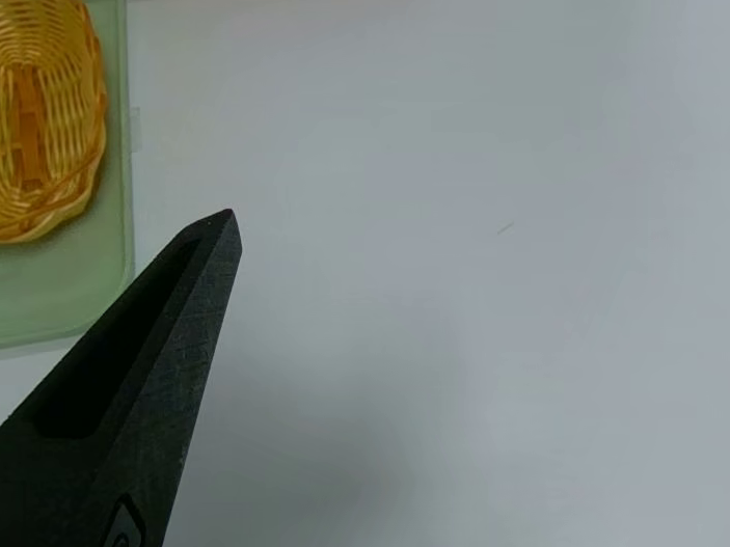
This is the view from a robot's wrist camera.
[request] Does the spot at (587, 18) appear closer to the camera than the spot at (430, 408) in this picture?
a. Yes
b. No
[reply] b.
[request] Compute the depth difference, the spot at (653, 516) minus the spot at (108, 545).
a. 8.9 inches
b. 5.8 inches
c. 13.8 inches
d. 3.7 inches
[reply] a.
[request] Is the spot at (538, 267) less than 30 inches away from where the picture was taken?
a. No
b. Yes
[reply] b.
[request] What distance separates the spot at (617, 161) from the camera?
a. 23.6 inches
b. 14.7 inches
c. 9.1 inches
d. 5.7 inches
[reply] b.
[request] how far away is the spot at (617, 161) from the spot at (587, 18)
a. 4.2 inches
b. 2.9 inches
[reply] a.
